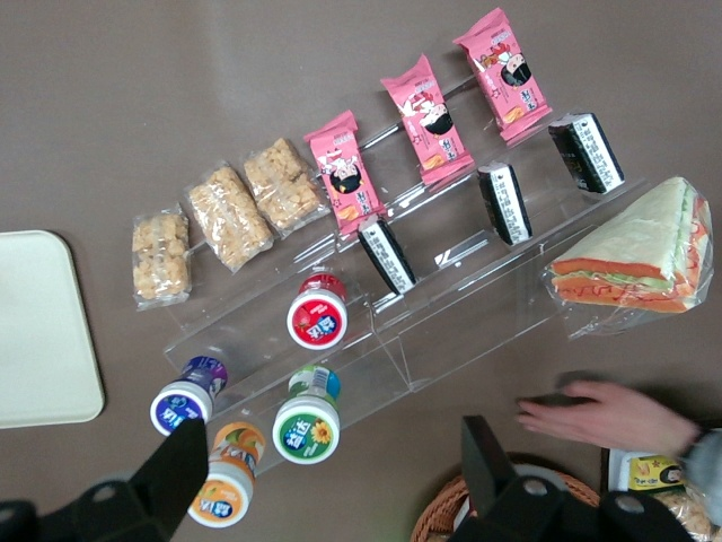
> After img = np.fliplr(img), which side of the sandwich is the packet at (414, 90) on, left or right?
Right.
> Suppose this picture is shown in a mirrored, selfie-style preview. Does the packet at (414, 90) appear on the right or left side of the sandwich?
Right.
> If the robot collected items in top-down order as shown in the photo, which of the packet at (414, 90) or the sandwich would be collected earlier?
The packet.
